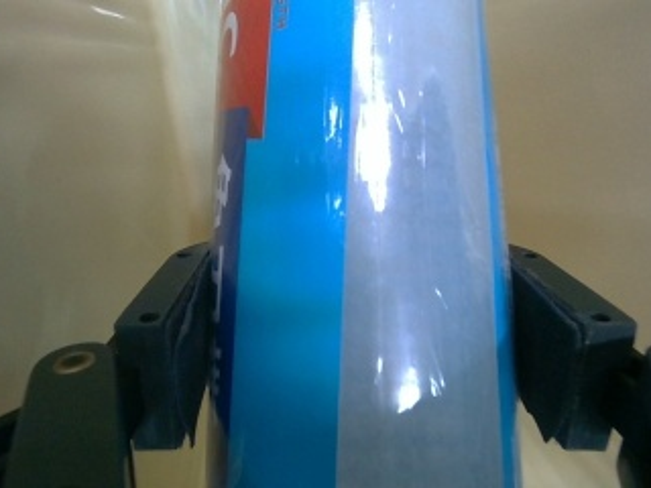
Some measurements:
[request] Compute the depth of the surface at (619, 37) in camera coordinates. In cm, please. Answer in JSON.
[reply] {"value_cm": 21}
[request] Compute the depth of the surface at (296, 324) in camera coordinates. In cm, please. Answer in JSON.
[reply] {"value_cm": 7}
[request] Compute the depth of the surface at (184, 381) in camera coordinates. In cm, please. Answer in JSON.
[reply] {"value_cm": 7}
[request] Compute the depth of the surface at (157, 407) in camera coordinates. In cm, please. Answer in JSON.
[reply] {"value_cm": 7}
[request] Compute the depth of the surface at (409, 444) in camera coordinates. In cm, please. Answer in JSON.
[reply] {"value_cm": 7}
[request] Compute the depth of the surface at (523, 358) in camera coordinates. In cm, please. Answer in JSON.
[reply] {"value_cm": 8}
